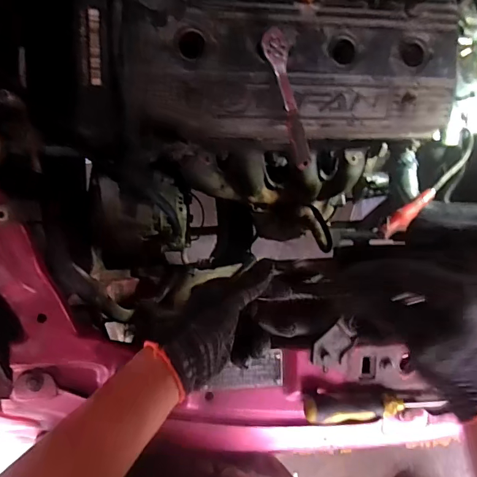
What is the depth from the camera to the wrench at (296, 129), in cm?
46.3
